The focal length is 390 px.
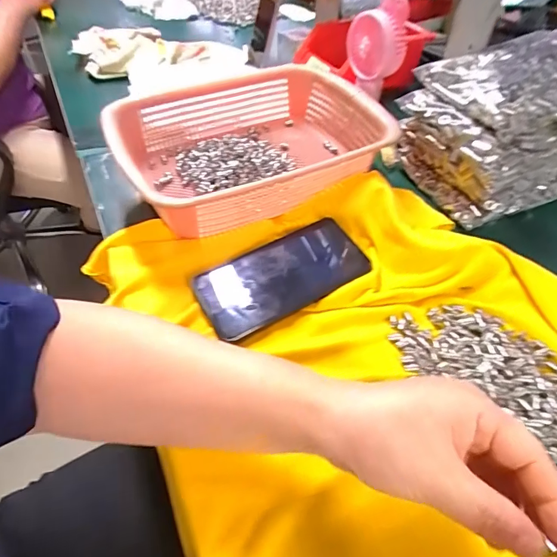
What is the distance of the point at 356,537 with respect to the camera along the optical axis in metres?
0.250

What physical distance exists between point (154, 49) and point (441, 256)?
0.571 meters

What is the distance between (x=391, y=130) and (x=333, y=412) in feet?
1.093

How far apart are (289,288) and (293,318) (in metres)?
0.029

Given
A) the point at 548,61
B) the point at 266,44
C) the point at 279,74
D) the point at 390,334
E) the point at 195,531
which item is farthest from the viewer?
the point at 266,44

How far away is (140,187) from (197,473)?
0.240m

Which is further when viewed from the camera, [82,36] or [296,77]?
[82,36]

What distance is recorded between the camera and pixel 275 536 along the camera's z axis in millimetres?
248

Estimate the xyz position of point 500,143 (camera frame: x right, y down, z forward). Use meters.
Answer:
(0.208, -0.126, 0.368)

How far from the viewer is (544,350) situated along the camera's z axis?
0.341 meters

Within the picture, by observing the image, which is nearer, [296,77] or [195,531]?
[195,531]

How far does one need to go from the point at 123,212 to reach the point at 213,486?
31.6 cm

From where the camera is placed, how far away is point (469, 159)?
1.325ft

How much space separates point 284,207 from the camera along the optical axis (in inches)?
16.59

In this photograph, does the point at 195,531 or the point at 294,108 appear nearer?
the point at 195,531

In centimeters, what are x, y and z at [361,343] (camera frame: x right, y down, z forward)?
(7.3, 5.7, 34.4)

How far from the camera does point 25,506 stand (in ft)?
1.286

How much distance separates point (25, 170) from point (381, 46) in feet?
2.703

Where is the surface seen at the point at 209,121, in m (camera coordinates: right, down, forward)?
(-0.091, -0.207, 0.517)

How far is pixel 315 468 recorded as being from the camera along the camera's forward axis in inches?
10.70

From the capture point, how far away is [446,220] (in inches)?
17.17

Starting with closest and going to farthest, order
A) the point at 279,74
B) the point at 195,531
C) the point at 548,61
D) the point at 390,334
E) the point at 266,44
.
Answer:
the point at 195,531 < the point at 390,334 < the point at 548,61 < the point at 279,74 < the point at 266,44

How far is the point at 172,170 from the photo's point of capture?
471mm
